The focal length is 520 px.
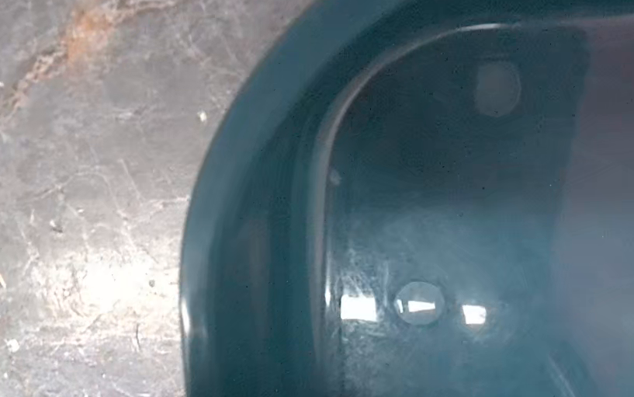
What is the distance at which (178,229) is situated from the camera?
0.145 metres

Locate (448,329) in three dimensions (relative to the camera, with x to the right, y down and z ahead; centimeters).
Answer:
(3.3, 3.3, 14.5)

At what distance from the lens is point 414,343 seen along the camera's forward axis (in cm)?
14.6

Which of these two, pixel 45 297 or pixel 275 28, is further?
pixel 45 297

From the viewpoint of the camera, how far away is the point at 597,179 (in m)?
0.132

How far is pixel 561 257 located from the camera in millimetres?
137

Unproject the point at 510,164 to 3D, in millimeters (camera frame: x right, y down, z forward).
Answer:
(42, -7, 131)

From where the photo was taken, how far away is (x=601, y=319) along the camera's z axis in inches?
5.60

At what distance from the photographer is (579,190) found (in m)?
0.133

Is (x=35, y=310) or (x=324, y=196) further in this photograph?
(x=35, y=310)

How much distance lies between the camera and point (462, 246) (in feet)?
0.451

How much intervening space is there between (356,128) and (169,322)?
7.9 cm

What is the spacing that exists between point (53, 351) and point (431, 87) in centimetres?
13.9

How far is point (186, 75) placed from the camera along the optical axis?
132 mm

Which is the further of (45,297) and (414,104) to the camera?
(45,297)

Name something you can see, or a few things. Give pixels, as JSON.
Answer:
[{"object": "blue tub", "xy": [252, 195]}]

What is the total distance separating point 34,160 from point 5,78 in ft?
0.073
